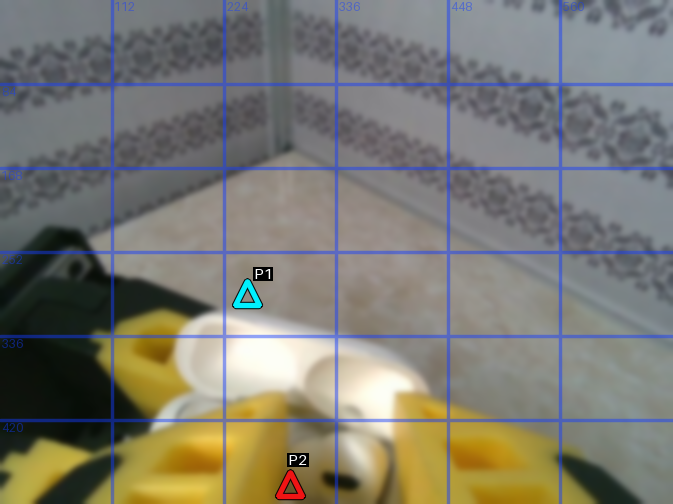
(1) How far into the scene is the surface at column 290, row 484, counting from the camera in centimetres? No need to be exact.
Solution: approximately 9 cm
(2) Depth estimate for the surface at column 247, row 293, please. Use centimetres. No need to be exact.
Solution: approximately 53 cm
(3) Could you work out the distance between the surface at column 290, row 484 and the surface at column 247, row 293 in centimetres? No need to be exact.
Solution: approximately 46 cm
